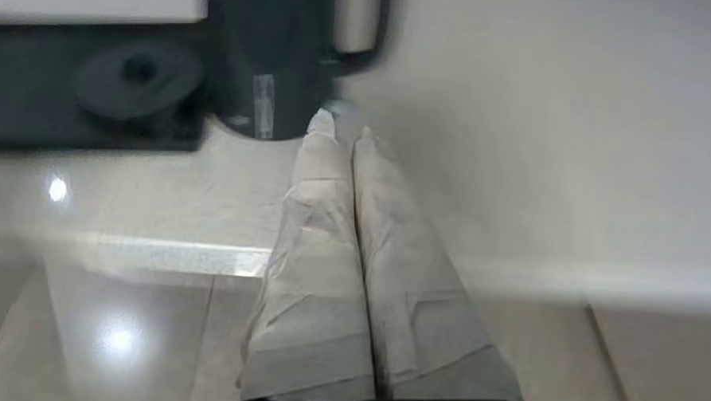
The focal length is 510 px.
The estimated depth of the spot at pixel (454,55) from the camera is 65.3 cm.
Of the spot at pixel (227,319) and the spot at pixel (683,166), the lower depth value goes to the spot at pixel (683,166).
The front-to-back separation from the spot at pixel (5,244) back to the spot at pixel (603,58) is 28.5 cm.
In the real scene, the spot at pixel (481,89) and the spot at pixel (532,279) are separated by 25.5 cm, point to point.
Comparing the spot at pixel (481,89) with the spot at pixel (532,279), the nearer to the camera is the spot at pixel (532,279).
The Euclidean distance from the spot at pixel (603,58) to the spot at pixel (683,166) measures 19.9 cm.
